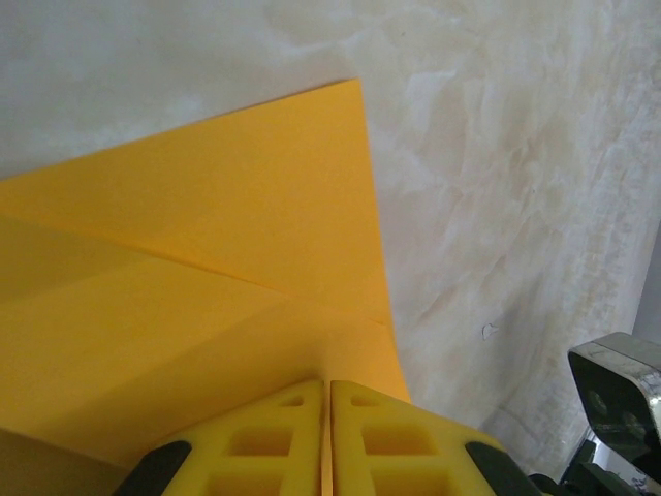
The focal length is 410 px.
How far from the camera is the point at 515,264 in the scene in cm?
16.8

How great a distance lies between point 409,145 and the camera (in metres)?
0.10

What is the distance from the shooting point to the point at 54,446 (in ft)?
0.19

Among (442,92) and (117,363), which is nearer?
(117,363)

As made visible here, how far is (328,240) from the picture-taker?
85mm

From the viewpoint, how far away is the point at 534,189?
0.16 metres

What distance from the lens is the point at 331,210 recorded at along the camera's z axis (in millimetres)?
84

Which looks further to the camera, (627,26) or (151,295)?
(627,26)

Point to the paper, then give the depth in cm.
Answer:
(207, 259), 6.7 cm

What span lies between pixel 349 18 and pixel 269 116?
27 mm

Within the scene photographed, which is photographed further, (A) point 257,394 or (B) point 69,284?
(A) point 257,394

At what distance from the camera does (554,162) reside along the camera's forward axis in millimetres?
173

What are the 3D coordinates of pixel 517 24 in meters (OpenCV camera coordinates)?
(0.060, -0.070, 0.124)

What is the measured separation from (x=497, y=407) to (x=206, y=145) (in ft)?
0.62

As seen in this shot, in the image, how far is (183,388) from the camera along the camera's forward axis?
0.07 meters

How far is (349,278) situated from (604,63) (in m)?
0.19

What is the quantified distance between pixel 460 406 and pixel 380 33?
5.41 inches

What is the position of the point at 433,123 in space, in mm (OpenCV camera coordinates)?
(28, -33, 104)
